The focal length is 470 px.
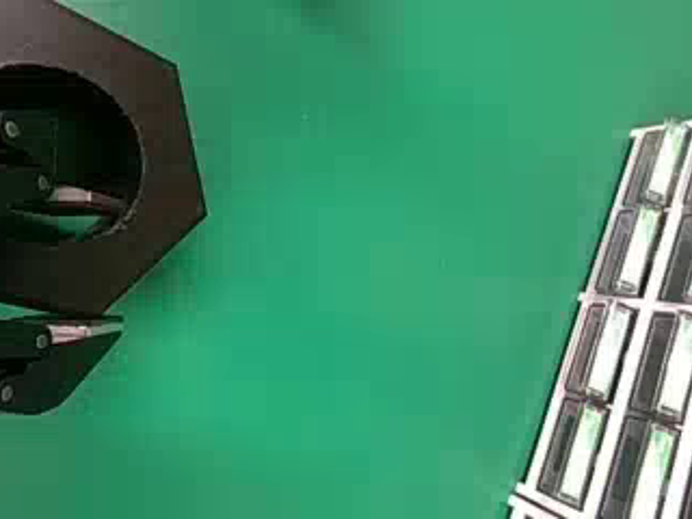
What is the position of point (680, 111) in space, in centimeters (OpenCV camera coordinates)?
(28.6, -12.8, 42.2)

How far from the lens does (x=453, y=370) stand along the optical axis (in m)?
0.299

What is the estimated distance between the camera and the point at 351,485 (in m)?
0.264

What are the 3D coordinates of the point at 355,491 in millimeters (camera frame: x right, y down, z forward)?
(5, 133, 265)

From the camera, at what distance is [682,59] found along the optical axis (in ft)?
1.377

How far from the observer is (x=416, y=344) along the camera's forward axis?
283mm

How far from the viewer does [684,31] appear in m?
0.419

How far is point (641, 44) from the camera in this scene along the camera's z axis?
1.258 ft

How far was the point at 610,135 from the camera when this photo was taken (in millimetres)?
370

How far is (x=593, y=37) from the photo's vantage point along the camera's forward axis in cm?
34.9

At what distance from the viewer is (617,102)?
14.61 inches

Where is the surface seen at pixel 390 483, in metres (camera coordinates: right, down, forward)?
(0.026, 0.133, 0.278)
